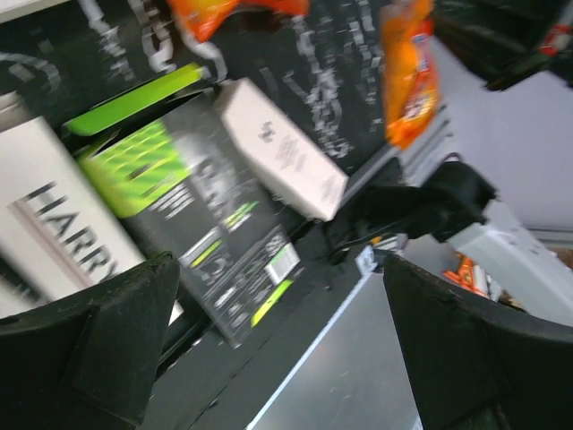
1. how far away is point [422, 16] from the camera in this shot
Give it in metres. Digits only.
0.225
2. Determine whether point [436, 150] or the black box at [207, 216] is closer to the camera.
black box at [207, 216]
3. Which one is more in the foreground, point [480, 292] or point [98, 329]?
point [98, 329]
4. Estimate the real-world distance between point [480, 292] and the black box at [207, 216]. Give it in metres. Digits only.
0.768
5. Guess how far point [374, 30] is from the lens. Give it in metres. Digits only.
0.491
6. Depth reading at point [395, 305]? Give it in metres. Digits only.
0.137
